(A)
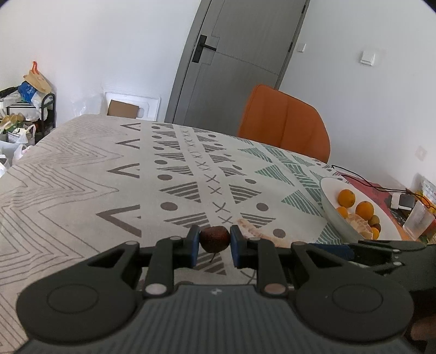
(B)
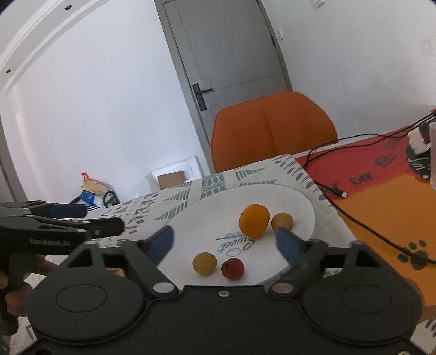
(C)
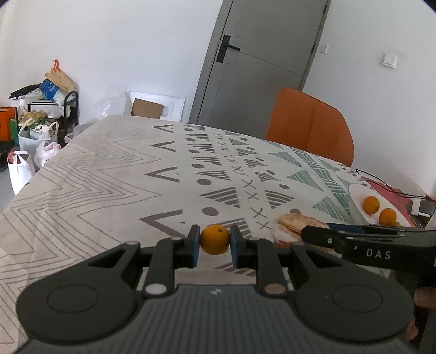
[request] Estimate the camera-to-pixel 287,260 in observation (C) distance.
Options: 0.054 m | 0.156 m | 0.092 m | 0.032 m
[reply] 0.092 m
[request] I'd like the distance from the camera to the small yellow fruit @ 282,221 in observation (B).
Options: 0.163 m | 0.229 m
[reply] 0.229 m
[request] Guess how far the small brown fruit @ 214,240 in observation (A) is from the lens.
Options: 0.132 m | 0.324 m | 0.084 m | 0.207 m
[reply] 0.132 m
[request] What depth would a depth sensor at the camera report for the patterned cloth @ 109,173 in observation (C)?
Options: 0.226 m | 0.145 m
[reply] 0.226 m
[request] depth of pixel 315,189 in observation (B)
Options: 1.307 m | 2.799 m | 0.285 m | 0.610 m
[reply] 0.285 m
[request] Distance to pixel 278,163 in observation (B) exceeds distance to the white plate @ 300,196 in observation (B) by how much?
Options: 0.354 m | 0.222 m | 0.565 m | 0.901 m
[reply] 0.222 m
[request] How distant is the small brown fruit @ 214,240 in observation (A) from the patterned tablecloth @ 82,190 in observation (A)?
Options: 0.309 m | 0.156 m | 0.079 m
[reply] 0.156 m
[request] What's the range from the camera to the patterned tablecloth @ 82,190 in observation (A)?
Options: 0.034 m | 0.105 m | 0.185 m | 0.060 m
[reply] 0.185 m
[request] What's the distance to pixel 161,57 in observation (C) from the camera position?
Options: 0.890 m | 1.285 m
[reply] 1.285 m
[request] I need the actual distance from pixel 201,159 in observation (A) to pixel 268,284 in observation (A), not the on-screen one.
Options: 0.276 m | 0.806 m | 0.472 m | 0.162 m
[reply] 0.276 m
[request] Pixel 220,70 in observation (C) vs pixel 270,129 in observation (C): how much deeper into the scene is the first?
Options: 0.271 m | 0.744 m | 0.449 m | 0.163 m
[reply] 0.744 m
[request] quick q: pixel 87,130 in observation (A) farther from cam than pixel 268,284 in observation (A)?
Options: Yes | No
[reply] Yes
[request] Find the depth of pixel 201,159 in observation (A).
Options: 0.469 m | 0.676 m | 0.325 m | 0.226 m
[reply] 0.325 m
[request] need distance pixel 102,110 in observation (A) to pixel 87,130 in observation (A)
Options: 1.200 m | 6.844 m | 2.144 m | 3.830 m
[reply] 1.200 m
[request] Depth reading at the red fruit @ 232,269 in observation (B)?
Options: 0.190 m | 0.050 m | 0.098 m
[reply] 0.190 m
